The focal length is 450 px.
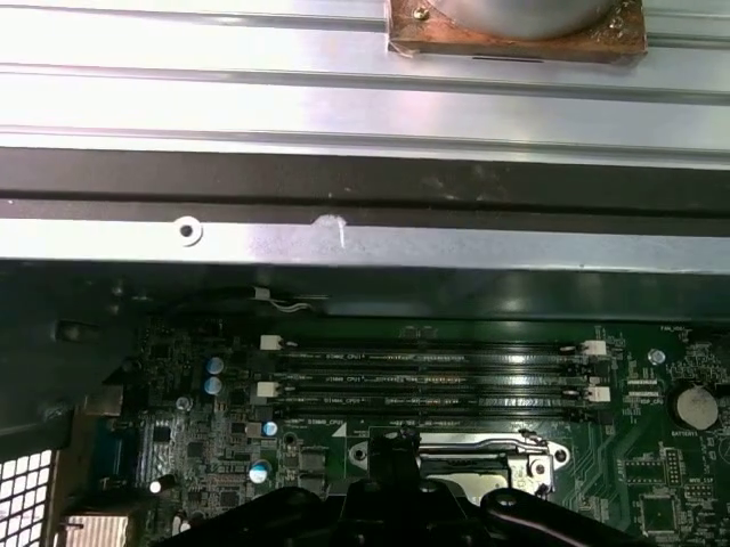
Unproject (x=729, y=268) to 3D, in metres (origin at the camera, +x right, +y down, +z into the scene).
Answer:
(0.062, -0.002, 0.076)

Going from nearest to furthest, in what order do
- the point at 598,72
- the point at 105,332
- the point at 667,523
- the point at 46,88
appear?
the point at 105,332 < the point at 667,523 < the point at 46,88 < the point at 598,72

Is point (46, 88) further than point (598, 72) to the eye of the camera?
No

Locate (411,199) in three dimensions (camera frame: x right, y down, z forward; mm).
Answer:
(8, -13, 74)

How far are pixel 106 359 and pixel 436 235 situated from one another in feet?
0.449

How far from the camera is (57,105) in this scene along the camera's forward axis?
0.251m

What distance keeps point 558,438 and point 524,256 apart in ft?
0.574

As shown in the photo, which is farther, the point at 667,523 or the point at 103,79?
the point at 103,79

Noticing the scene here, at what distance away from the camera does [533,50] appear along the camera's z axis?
0.273m

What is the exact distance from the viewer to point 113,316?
0.514ft

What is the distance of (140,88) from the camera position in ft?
0.839

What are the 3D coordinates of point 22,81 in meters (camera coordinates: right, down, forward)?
(-0.194, -0.113, 0.254)

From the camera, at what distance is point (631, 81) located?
27.5cm

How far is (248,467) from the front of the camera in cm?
20.7

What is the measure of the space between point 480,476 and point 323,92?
221 millimetres

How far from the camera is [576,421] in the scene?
20.9cm

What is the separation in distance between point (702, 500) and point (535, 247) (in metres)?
0.220

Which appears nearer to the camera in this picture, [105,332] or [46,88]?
[105,332]

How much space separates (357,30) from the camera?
275mm

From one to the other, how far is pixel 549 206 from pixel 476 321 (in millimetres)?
152

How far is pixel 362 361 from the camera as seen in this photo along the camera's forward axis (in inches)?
8.56

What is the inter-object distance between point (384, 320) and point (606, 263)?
0.498ft

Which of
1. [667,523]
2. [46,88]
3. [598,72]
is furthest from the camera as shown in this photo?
[598,72]
